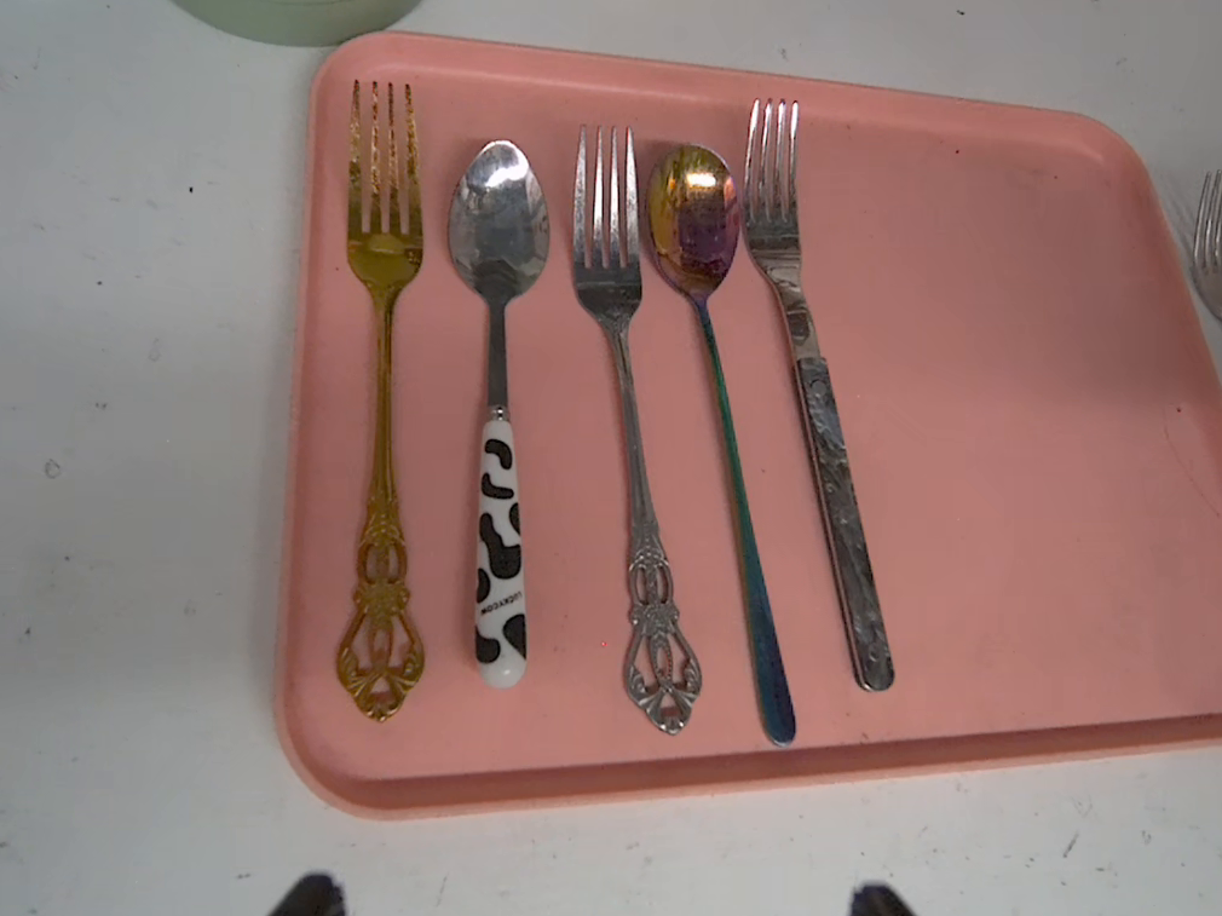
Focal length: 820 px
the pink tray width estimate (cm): 27.2
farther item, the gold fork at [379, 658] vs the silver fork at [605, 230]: silver fork
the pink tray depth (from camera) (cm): 31.6
